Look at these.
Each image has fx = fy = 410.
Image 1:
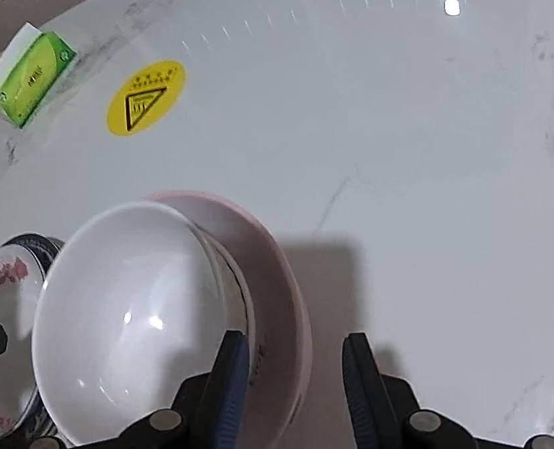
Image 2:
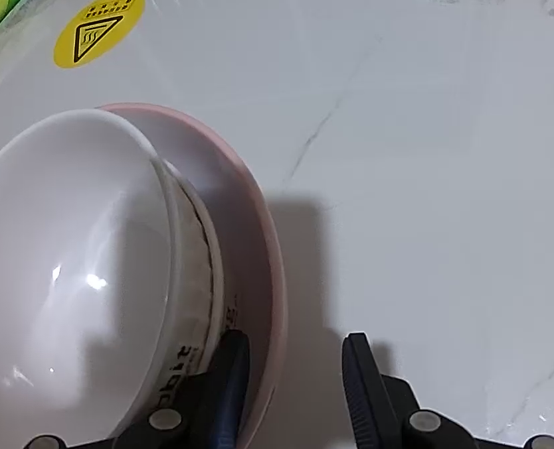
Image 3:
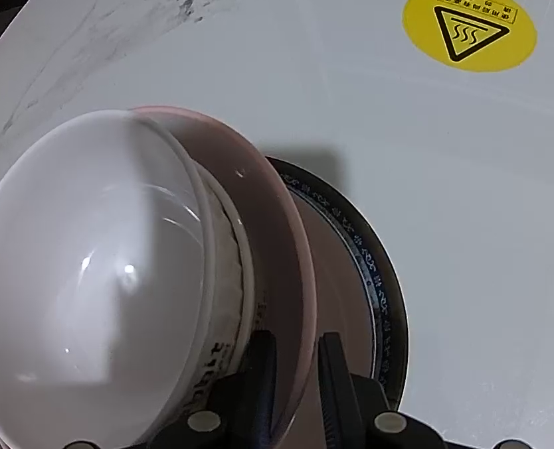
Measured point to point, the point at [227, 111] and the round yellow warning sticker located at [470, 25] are 18 centimetres apart.
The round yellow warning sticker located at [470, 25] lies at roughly 24 centimetres from the camera.
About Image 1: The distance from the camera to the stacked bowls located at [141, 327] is 21 centimetres.
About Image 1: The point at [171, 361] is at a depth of 20 centimetres.
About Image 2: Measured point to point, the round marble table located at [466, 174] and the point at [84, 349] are 19 centimetres apart.
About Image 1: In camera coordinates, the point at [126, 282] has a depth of 20 centimetres.
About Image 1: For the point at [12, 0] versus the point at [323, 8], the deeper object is the point at [12, 0].
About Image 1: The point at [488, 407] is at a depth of 18 centimetres.
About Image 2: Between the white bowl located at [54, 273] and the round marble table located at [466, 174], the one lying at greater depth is the round marble table.
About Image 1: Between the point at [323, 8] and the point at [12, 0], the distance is 137 centimetres.
